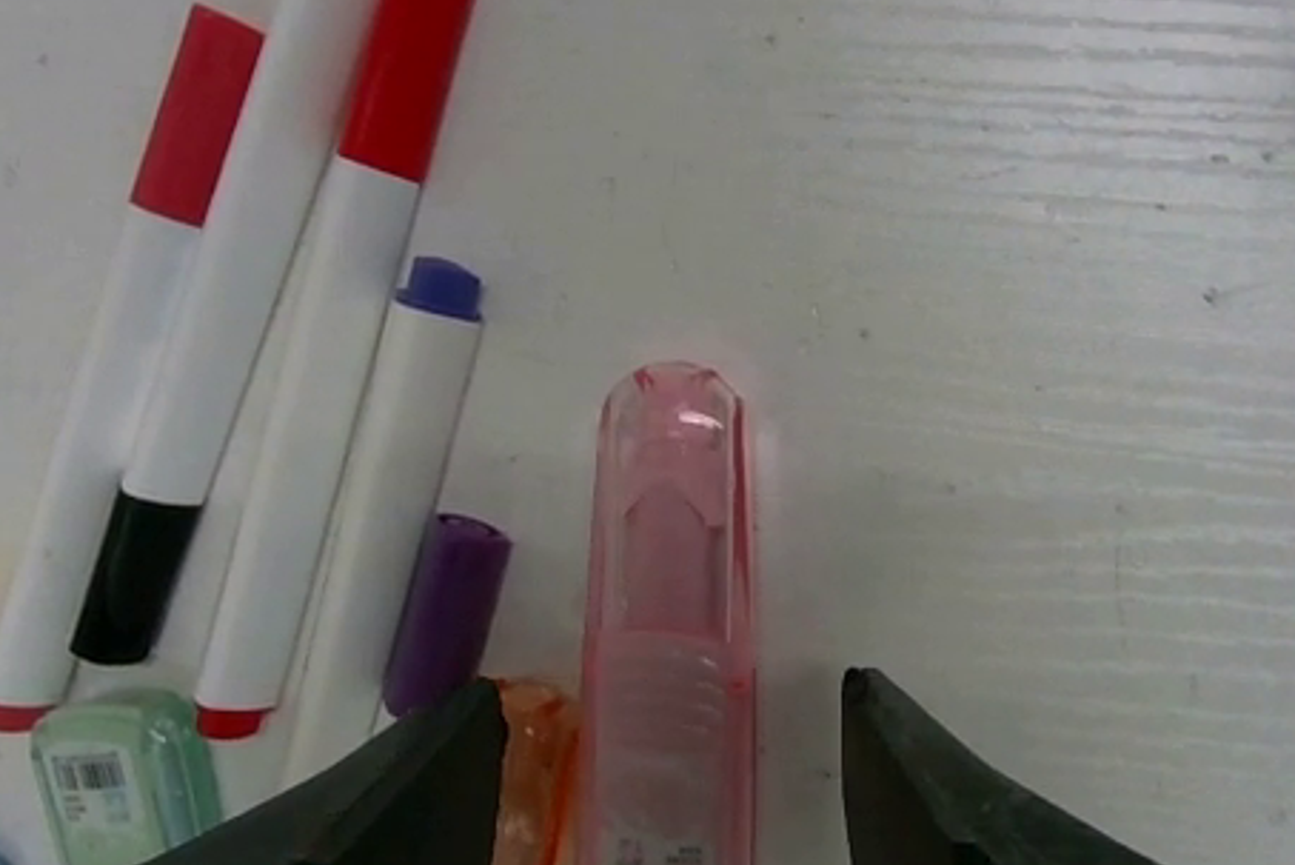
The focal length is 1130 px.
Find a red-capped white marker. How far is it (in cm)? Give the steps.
Pixel: (357, 229)
Endpoints: (292, 334), (372, 356)
Span in the image = sqrt((372 - 292)^2 + (356 - 334)^2) = 83 px
Real span ≈ 1.2 cm
Distance from the camera = focal length * real span / span in the image = 1130 * 1.2 / 83 = 16.3 cm
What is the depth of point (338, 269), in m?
0.16
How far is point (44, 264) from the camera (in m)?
0.18
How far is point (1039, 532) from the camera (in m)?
0.16
